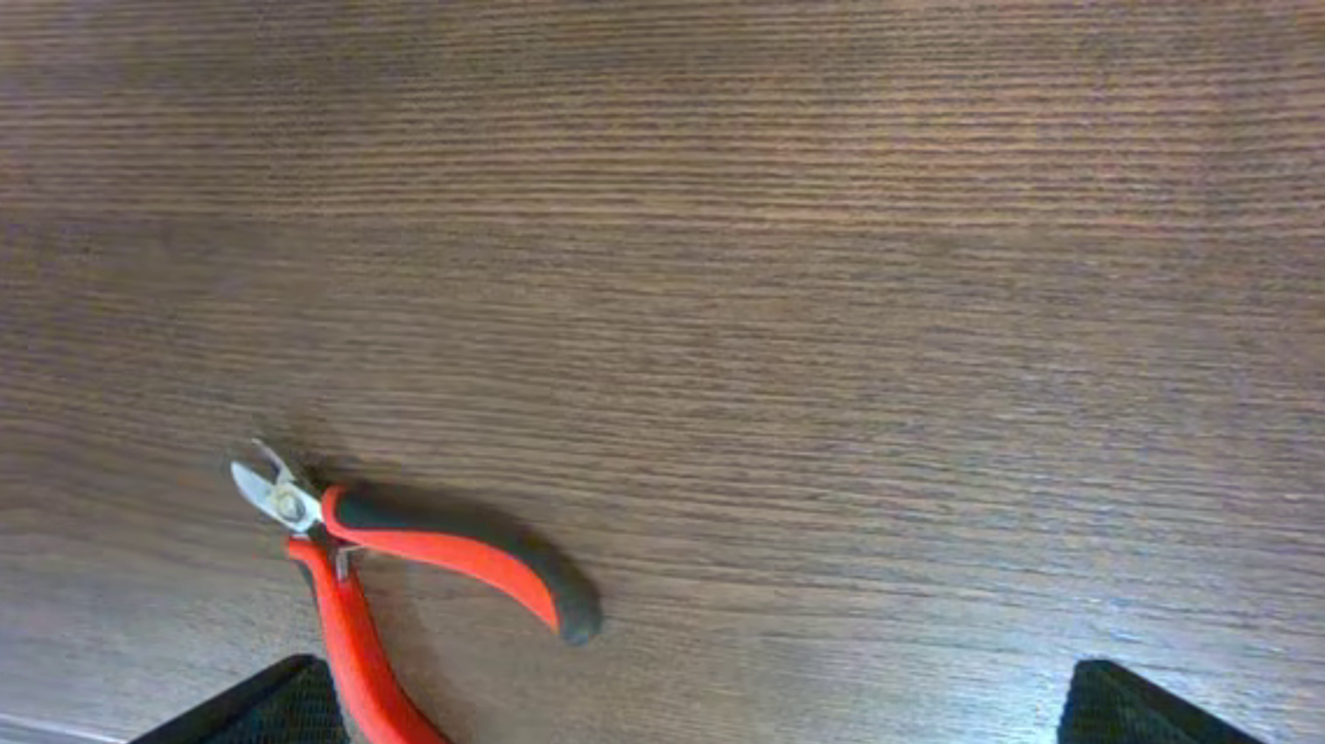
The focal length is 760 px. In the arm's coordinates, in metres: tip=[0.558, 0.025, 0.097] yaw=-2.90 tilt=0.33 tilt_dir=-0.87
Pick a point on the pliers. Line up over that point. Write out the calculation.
Pliers: pixel (334, 521)
Going straight down, the gripper lands at: (754, 500)
Offset right in the image ≈ -0.111 m
Offset up in the image ≈ -0.008 m
Image right, in the arm's axes = (cos(yaw), sin(yaw)) = (cos(-2.90), sin(-2.90)) = (-0.971, -0.239)
Image up, in the arm's axes = (-sin(yaw), cos(yaw)) = (0.239, -0.971)
Move = offset right · image right + offset up · image up = -0.111 · (-0.971, -0.239) + (-0.008) · (0.239, -0.971) = (0.106, 0.034) m
Goal = tip + move = (0.558, 0.025) + (0.106, 0.034) = (0.664, 0.059) m
Distance to move = √(0.106² + 0.034²) = 0.111 m
Lined up before moving (within 0.02 m)? 0.111 ≥ 0.02, so no
